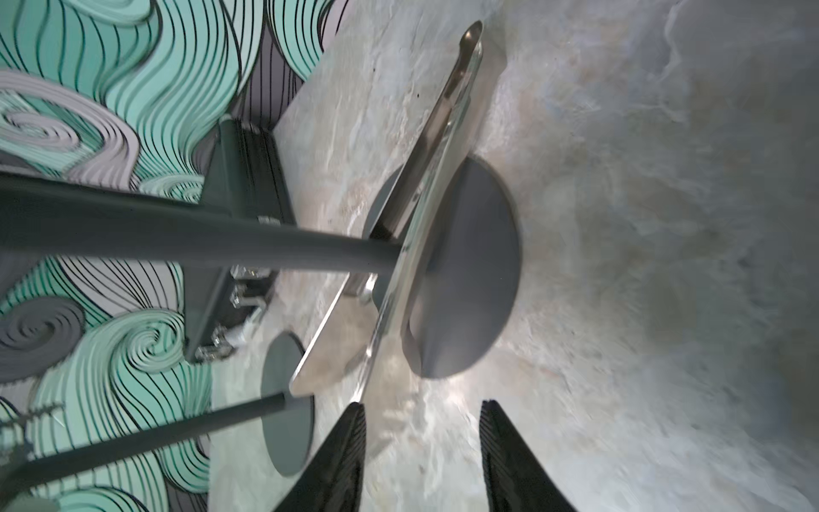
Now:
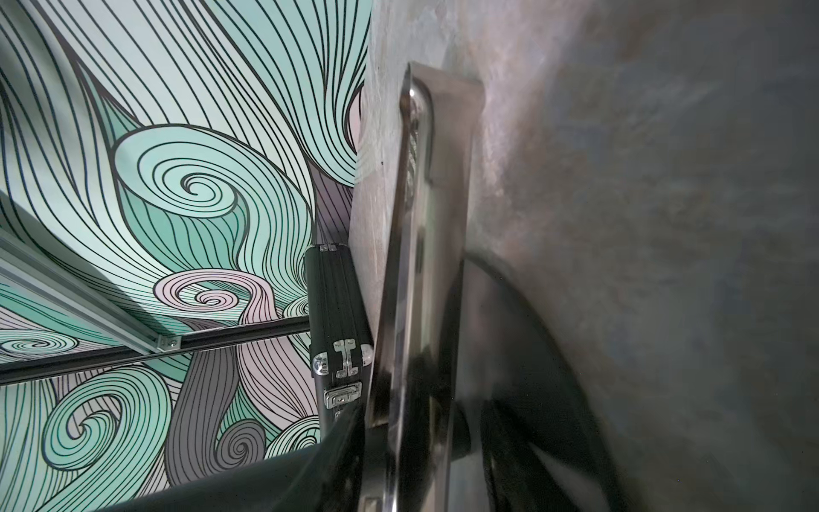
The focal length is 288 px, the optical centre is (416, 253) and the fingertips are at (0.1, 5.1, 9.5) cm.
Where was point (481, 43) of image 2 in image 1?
[513, 33]
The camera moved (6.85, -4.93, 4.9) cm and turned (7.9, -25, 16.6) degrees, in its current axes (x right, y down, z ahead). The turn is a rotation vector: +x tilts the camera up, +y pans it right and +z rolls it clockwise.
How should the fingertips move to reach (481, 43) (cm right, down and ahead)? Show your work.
Match in image 1: (513, 33)
Lens distortion: small, but non-square pixels can throw off triangulation
Depth ≈ 10.2 cm
Right of the camera ≈ 2.3 cm
Down from the camera ≈ -6.9 cm
Offset = (right, down, depth) - fingertips = (2.3, -6.9, 10.2) - (0.1, 5.1, 9.5) = (2.2, -12.0, 0.7) cm
Would closing now pinch that exact spot? no
